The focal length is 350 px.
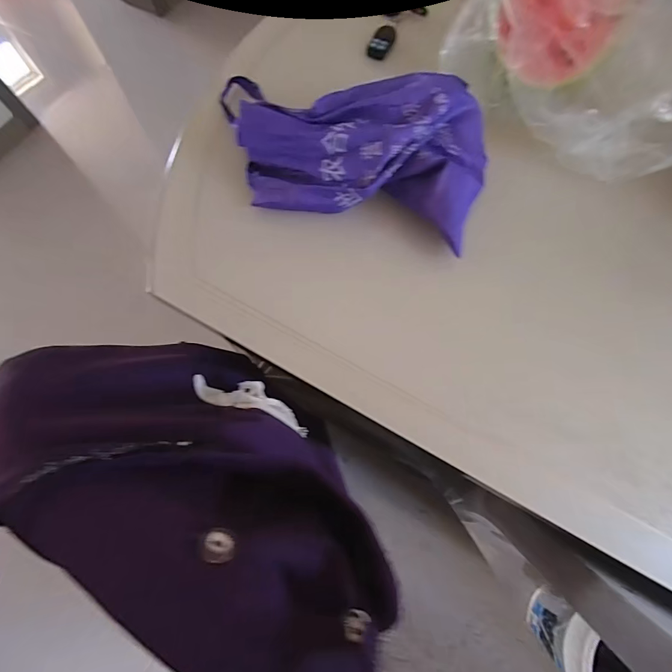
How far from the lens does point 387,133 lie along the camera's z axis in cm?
37.5

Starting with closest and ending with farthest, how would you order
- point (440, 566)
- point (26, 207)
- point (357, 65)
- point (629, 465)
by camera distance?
point (440, 566) → point (629, 465) → point (357, 65) → point (26, 207)

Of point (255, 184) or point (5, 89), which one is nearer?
point (255, 184)

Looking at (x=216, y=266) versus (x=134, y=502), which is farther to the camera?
(x=216, y=266)

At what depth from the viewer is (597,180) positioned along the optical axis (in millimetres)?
436

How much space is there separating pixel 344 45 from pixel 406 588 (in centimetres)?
66.2

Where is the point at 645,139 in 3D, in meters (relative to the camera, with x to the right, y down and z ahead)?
(0.356, -0.226, 0.399)

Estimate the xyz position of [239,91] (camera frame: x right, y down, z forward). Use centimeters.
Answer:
(-13.1, -33.2, 47.1)

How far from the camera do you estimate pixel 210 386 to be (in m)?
0.336

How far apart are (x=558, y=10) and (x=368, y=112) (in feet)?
0.833

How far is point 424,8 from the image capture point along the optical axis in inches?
21.26

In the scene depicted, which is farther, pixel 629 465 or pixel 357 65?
pixel 357 65

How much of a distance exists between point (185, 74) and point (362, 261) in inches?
97.74

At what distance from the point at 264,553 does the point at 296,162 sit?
0.370 metres

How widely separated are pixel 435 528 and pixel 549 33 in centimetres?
57.0

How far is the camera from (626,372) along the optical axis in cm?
41.9

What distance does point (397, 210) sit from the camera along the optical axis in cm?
42.3

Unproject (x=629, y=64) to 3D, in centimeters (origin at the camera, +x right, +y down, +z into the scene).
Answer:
(32.3, -29.9, 38.2)

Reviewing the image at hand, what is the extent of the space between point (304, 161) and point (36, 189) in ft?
6.275

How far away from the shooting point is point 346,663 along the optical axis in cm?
12.2

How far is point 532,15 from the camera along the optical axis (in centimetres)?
41.3

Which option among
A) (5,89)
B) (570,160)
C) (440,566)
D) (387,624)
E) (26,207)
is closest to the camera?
(387,624)

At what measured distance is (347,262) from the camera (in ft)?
1.432
